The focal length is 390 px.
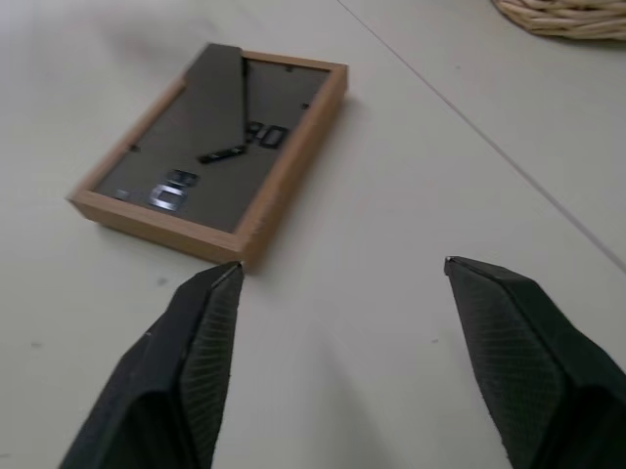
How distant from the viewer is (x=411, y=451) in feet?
0.425

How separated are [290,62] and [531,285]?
235 millimetres

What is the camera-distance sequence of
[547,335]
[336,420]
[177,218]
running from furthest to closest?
[177,218], [336,420], [547,335]

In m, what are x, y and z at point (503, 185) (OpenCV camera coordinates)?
(0.107, -0.027, 0.212)

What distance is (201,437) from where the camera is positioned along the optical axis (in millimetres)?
65

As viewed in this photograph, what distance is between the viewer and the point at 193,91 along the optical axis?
0.256 m

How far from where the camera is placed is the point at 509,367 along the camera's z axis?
7.1 cm

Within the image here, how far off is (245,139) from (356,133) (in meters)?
0.073

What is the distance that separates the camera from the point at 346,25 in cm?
33.7

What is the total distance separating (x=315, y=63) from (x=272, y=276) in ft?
0.502

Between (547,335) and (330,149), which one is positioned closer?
(547,335)

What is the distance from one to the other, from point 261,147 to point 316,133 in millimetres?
37

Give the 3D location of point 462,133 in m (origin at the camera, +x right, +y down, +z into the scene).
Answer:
(0.096, -0.063, 0.241)

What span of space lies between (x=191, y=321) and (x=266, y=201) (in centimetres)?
13.2

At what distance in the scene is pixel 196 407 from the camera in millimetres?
63

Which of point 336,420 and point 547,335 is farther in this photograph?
point 336,420

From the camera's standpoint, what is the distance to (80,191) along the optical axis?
21.1 centimetres

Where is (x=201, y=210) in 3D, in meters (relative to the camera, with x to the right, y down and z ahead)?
(-0.055, -0.012, 0.198)

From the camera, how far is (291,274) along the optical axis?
19.2 cm

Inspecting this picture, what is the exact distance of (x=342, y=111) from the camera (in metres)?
0.265

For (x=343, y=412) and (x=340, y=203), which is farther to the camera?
(x=340, y=203)

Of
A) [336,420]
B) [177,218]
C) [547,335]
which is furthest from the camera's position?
[177,218]

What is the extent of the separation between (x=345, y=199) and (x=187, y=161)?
0.304ft
